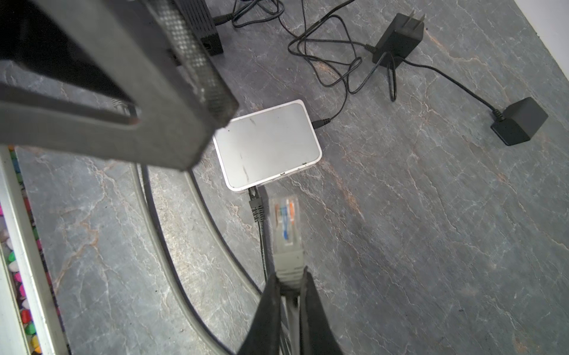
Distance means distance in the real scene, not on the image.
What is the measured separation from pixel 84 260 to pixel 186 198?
0.336 feet

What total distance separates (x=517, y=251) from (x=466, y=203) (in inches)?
3.19

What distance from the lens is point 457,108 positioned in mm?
273

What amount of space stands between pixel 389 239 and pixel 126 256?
0.274 m

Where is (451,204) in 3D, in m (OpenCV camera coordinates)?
(0.201, 0.040, 0.245)

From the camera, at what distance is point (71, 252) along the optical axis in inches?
7.41

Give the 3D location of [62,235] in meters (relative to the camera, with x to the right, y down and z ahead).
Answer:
(-0.214, 0.058, 0.190)

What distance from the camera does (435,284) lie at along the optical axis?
0.736 ft

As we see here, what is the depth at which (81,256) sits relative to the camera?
0.188 metres

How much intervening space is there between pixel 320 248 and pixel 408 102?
0.211 m

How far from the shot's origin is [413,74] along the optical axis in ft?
0.901

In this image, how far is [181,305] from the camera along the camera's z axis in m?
0.189

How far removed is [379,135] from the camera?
9.85 inches

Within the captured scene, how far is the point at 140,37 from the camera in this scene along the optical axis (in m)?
0.040

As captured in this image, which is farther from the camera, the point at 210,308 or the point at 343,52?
the point at 343,52

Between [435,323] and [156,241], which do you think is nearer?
[156,241]

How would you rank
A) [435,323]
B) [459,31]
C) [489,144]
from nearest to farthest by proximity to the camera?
[435,323] < [489,144] < [459,31]

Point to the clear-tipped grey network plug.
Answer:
[284, 227]
